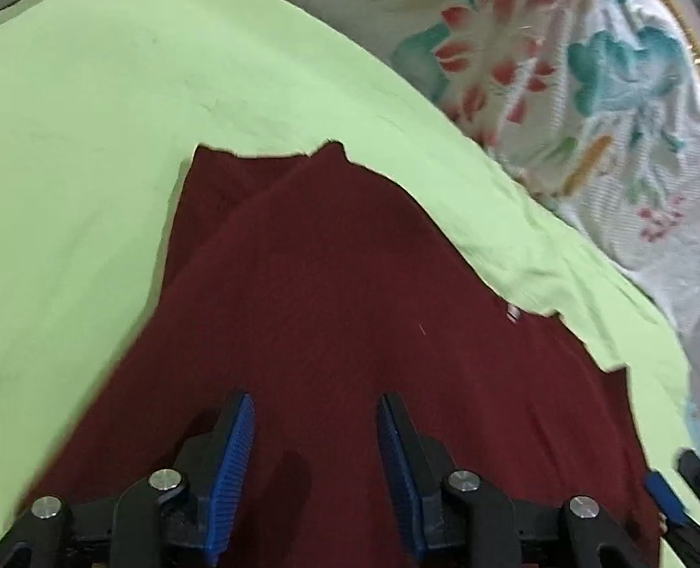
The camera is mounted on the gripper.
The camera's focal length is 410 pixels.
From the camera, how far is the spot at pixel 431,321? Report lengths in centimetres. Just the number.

25.2

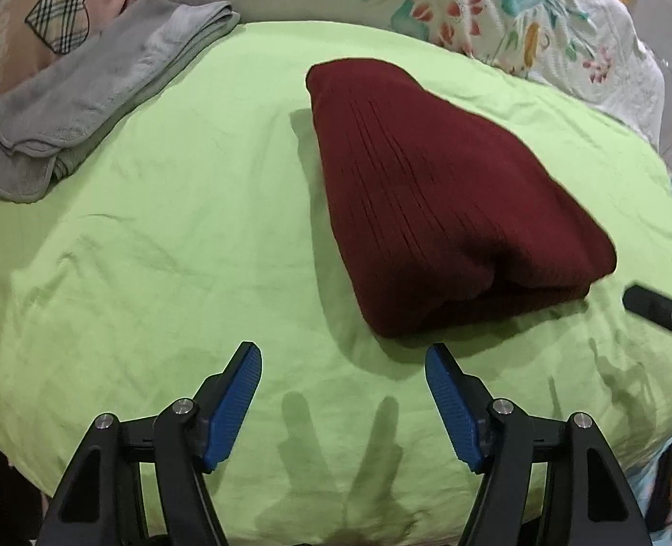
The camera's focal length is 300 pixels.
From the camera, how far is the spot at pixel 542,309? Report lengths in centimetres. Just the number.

17.8

